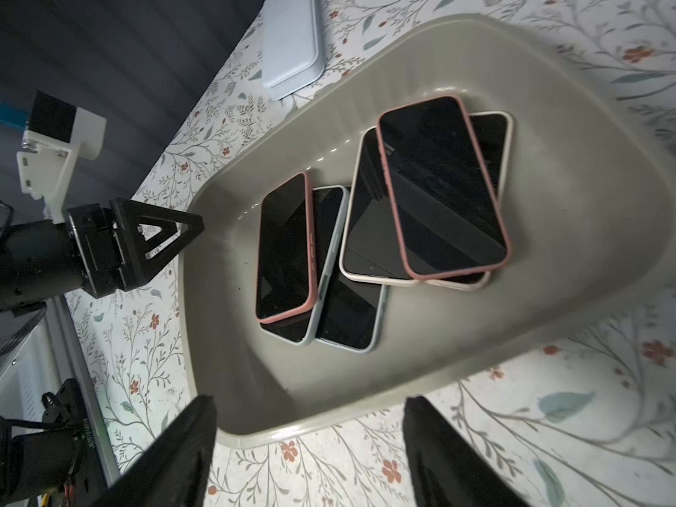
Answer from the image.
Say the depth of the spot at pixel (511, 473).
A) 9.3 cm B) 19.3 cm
B
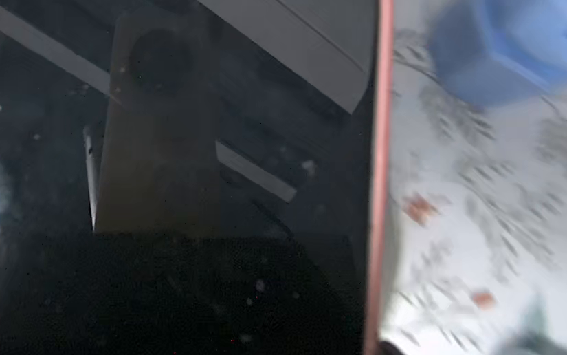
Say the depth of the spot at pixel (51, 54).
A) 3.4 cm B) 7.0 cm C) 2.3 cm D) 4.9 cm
B
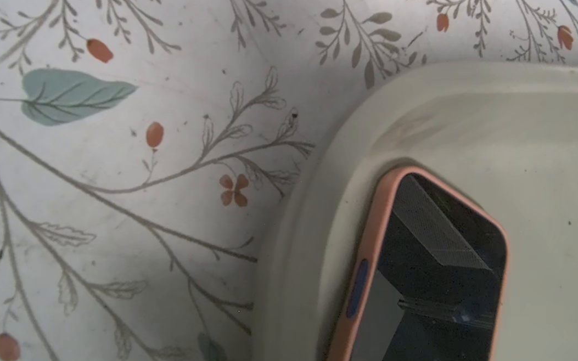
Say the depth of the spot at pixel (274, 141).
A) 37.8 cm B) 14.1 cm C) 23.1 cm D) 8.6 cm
B
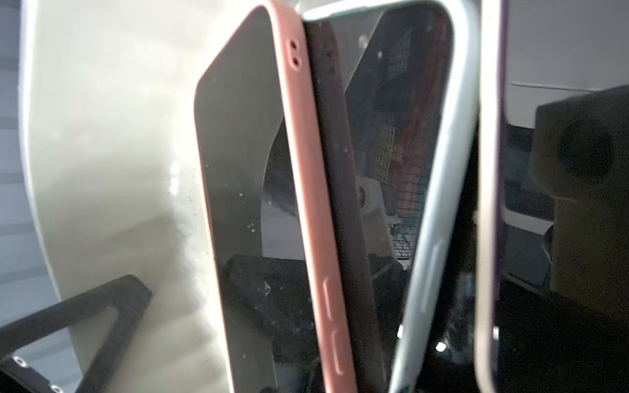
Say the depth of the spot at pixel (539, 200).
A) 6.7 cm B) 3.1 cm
A
